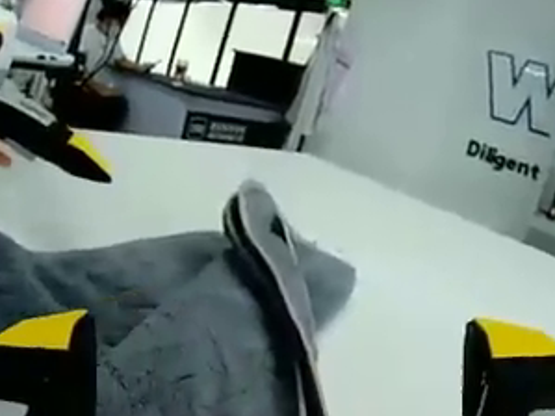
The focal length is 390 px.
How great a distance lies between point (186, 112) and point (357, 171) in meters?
1.26

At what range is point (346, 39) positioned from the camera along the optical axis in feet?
8.68

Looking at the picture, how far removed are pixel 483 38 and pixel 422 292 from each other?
8.114ft

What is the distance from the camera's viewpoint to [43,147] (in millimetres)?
267

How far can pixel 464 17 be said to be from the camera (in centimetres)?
224.0

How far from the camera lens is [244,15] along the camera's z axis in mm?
4184

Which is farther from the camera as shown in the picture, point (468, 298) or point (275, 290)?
point (468, 298)

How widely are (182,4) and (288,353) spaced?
5.66 metres

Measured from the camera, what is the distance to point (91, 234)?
0.33m

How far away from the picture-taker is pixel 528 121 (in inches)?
82.38

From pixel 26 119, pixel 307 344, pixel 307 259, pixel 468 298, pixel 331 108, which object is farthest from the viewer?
pixel 331 108

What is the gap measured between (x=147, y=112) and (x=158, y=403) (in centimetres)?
248.8

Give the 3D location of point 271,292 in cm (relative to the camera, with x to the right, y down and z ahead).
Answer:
(-0.3, 5.2, 23.8)

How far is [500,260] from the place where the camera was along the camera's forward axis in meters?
0.62

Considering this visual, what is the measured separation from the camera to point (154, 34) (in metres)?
5.25

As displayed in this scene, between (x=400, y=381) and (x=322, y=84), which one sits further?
(x=322, y=84)

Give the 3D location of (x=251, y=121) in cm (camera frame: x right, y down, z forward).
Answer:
(-17.1, -56.9, 255.6)

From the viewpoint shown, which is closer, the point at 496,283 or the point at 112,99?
the point at 496,283

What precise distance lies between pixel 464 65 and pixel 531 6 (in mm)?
666

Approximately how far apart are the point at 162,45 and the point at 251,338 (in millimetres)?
5713

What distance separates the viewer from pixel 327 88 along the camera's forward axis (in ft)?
8.66

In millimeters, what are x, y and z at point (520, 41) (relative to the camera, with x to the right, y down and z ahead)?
(1622, -1024, 2060)

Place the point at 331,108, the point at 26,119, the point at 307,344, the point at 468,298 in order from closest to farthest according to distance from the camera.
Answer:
the point at 307,344
the point at 26,119
the point at 468,298
the point at 331,108
